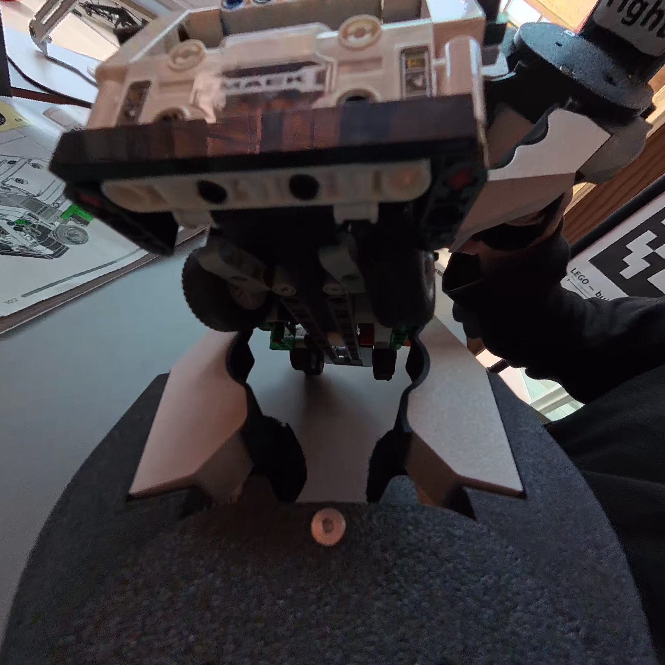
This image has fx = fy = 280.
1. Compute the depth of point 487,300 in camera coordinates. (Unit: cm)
about 25.9 cm
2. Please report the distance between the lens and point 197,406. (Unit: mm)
about 78 mm
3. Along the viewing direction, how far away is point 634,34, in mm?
about 135 mm
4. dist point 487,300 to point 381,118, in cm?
about 26.0 cm
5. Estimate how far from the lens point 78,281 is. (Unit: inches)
about 6.9 in
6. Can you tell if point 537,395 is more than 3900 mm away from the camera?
nope
